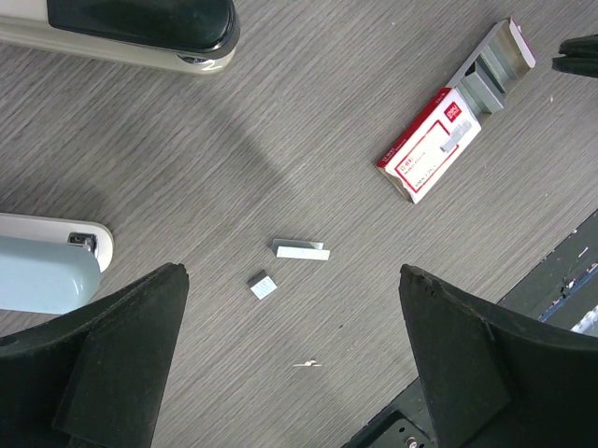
- distance camera the surface at 448,119
Spell it out.
- Nine inches
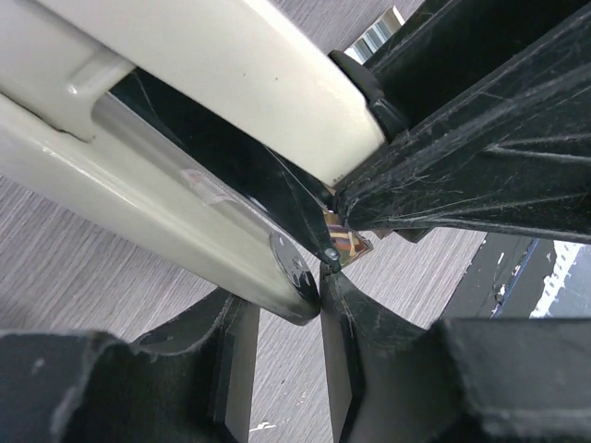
- distance camera the surface at 411,226
Spell it out.
- Four inches
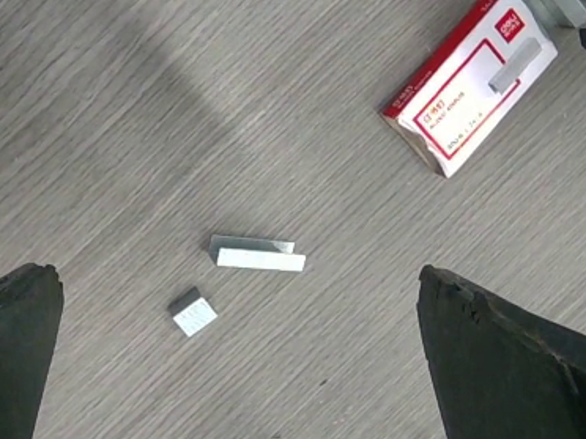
- distance camera the surface at 533,131
Spell it out.
- Eleven inches
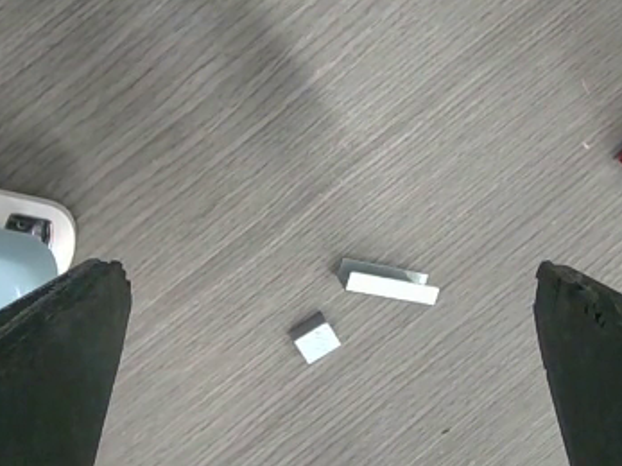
- distance camera the surface at 621,285
Spell it out.
- Twelve inches
